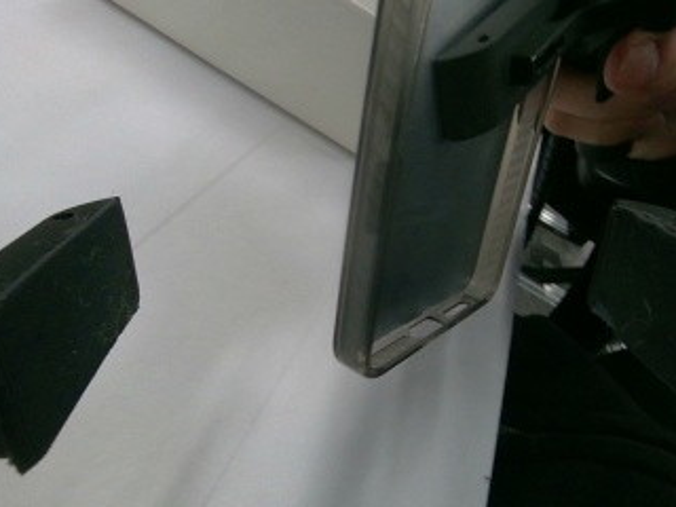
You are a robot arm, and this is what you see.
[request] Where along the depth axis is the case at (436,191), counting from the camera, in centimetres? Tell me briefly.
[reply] The case at (436,191) lies at roughly 13.3 cm from the camera.
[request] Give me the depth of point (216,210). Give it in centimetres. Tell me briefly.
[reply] Along the camera's viewing axis, point (216,210) is 25.4 cm out.
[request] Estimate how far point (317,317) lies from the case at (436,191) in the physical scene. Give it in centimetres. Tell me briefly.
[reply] The estimated distance from point (317,317) to the case at (436,191) is 12.0 cm.
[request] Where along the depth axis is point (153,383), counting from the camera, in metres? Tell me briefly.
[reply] Point (153,383) lies at roughly 0.183 m from the camera.
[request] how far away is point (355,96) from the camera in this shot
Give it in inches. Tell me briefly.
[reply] Point (355,96) lies at roughly 11.9 in from the camera.
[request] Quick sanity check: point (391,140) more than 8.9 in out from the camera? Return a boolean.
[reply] False
